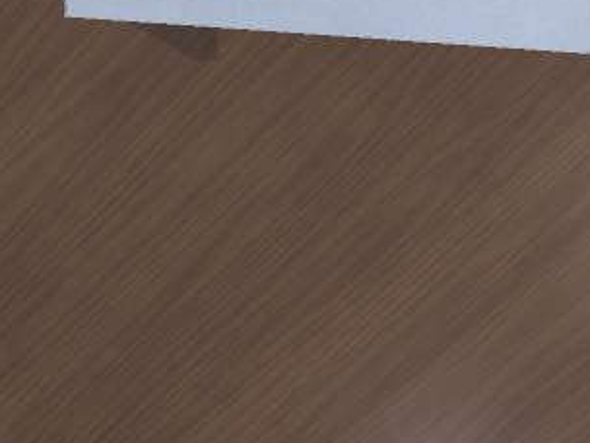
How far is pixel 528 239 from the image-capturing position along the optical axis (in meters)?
0.236

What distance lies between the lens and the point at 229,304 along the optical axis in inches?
10.04

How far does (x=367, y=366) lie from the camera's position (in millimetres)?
259

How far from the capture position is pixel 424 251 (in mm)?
241

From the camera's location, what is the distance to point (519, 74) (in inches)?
8.56

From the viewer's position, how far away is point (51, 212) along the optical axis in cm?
24.9
